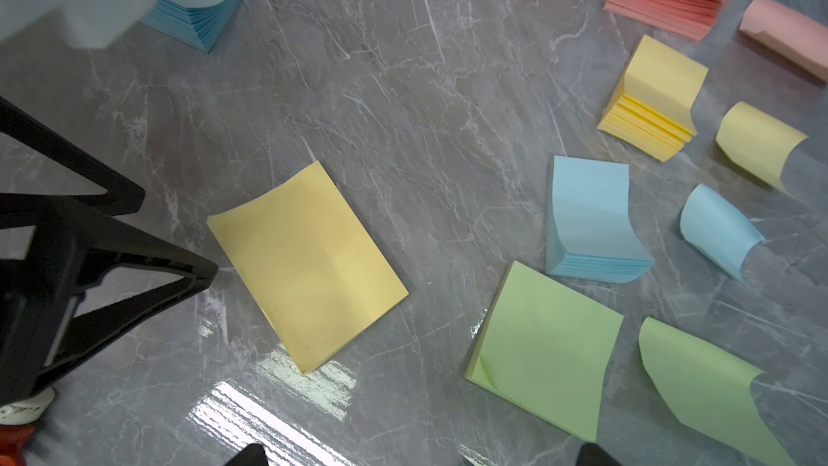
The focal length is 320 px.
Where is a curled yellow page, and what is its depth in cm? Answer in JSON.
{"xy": [761, 140], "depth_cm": 22.8}
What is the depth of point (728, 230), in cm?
21.8
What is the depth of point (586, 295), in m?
0.21
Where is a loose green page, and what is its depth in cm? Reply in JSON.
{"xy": [716, 395], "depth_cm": 19.8}
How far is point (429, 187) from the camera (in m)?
0.22
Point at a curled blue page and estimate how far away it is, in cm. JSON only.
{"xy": [718, 226], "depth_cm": 21.8}
